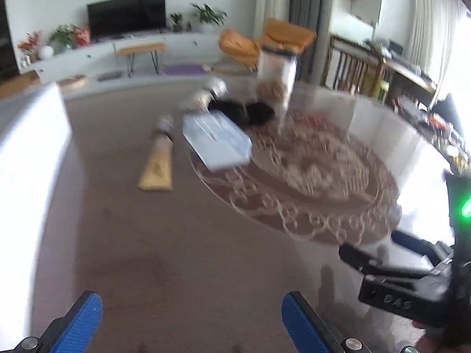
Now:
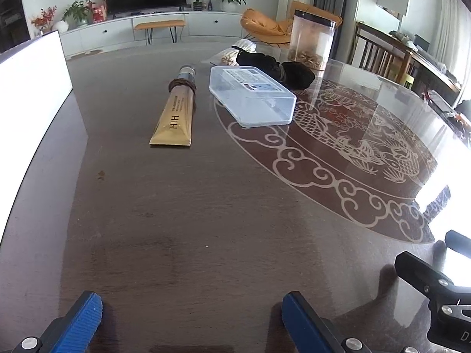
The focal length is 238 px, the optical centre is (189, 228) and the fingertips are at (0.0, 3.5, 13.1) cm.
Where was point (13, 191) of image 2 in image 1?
[35, 230]
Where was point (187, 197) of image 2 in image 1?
[169, 229]
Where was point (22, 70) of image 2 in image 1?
[34, 128]
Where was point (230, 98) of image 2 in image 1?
[199, 145]
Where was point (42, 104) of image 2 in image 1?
[50, 152]
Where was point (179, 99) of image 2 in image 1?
[159, 148]
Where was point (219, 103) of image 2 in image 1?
[191, 148]
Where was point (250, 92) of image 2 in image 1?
[214, 141]
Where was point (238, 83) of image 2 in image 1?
[205, 133]
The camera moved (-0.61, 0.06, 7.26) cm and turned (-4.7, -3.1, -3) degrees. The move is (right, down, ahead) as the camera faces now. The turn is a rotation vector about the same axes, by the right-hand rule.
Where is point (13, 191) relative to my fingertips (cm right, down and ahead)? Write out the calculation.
Same point in image 1: (35, 230)
Lens distortion: too large to triangulate
Depth by eye ~ 15.9 cm
Right of the camera ~ -15.0 cm
Down from the camera ~ -3.1 cm
Offset = (right, down, depth) - fingertips = (-15.0, -3.1, 15.9) - (0.0, 3.5, 13.1) = (-15.0, -6.6, 2.8) cm
Would closing now pinch that exact spot? no
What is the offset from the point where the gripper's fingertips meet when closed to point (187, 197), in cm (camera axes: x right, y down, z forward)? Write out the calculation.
Same point in image 1: (169, 229)
Lens distortion: too large to triangulate
Depth by eye ~ 15.9 cm
Right of the camera = (x - centre x) * depth / focal length = (187 - 189) * 15.9 / 238 = -0.1 cm
Down from the camera = (y - centre y) * depth / focal length = (197 - 228) * 15.9 / 238 = -2.1 cm
Offset = (right, down, depth) - fingertips = (-0.1, -2.1, 15.9) - (0.0, 3.5, 13.1) = (-0.1, -5.6, 2.8) cm
Would closing now pinch that exact spot? no
